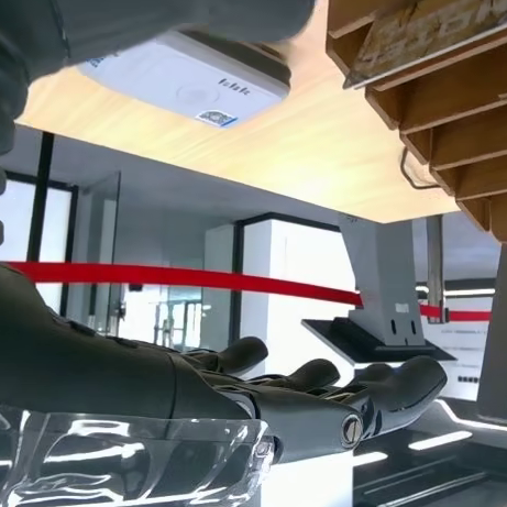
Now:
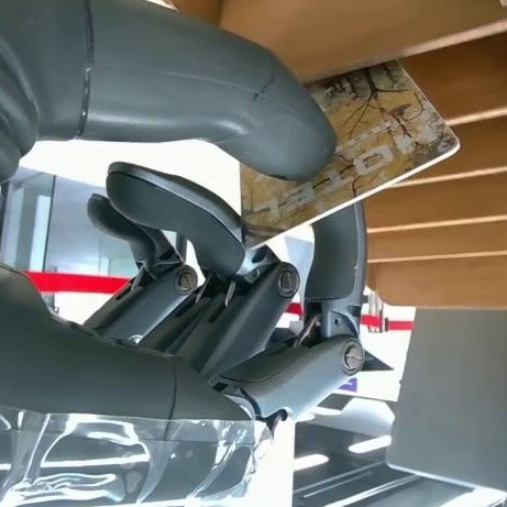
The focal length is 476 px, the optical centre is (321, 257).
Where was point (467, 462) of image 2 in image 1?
out of view
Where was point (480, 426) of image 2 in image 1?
out of view
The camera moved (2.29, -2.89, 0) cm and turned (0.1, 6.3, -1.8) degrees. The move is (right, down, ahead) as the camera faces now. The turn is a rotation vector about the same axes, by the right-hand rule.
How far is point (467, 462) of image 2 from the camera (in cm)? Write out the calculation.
Match in image 1: out of view, so can't triangulate
Depth: about 25.9 cm
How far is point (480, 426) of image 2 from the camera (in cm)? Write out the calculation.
Match in image 1: out of view, so can't triangulate
Depth: about 26.4 cm
